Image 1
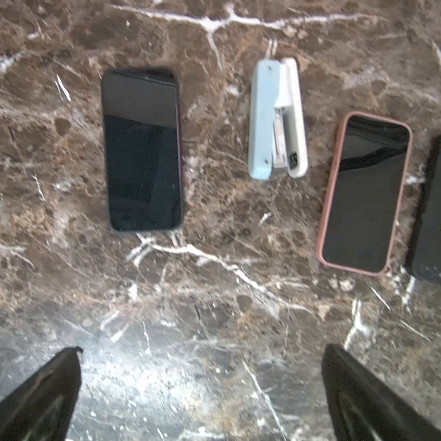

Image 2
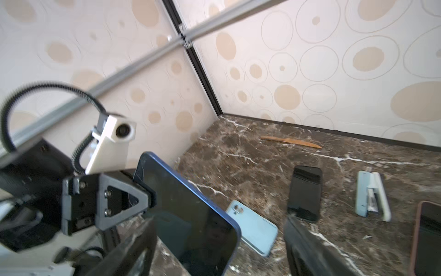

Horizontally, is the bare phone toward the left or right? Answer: right
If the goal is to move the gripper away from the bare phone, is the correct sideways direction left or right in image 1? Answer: right
